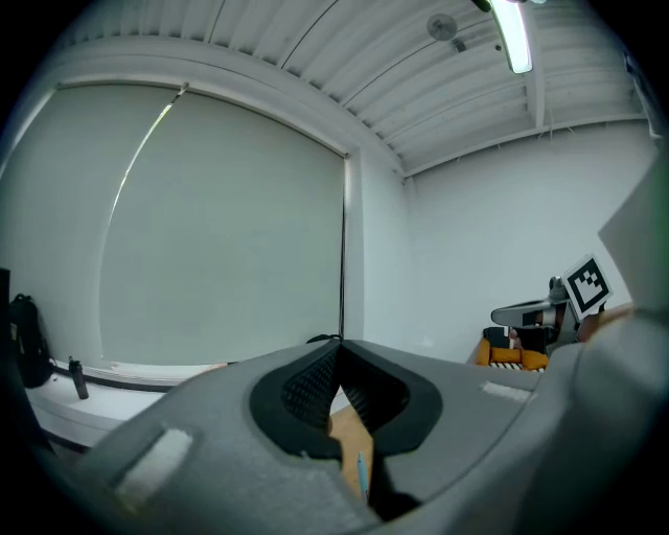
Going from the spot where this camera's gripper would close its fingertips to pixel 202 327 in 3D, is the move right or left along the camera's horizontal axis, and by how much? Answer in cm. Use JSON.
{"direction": "left", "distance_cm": 76.3}

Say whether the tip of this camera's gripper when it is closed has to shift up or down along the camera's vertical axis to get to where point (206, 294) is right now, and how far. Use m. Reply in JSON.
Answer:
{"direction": "down", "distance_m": 0.117}

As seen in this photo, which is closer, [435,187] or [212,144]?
[212,144]

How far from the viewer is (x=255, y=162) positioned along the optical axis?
96.5 cm

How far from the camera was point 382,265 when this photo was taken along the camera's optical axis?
1.451m

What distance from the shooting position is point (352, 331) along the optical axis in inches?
51.22

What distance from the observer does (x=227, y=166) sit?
2.743 feet

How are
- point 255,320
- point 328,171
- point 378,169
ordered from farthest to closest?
point 378,169, point 328,171, point 255,320

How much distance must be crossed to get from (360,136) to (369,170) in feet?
1.403

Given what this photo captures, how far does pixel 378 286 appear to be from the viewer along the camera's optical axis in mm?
1391

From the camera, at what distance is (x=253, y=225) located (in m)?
0.951

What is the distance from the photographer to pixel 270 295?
3.245ft

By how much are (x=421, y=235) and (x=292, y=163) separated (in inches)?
67.76

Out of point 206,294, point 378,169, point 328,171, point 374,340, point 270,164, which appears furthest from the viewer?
point 378,169

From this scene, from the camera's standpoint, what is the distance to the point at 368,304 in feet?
4.179

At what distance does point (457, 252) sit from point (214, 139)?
2.498 m

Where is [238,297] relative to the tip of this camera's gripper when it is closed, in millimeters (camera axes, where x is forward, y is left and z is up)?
(748, 599, -148)

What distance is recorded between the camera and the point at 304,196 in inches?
48.45

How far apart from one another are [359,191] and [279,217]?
0.792 meters

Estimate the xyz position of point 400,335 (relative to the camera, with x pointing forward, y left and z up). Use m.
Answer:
(1.577, -0.702, -0.790)

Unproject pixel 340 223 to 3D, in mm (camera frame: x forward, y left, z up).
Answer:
(1475, -34, 390)

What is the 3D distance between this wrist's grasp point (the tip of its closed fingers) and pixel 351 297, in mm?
1279

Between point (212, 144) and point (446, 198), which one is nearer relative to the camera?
point (212, 144)

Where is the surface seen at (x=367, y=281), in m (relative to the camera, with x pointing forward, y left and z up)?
(1.294, -0.255, -0.147)

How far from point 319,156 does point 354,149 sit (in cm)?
45.5

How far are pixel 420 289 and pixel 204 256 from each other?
2.152 metres

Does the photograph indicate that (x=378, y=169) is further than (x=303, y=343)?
Yes
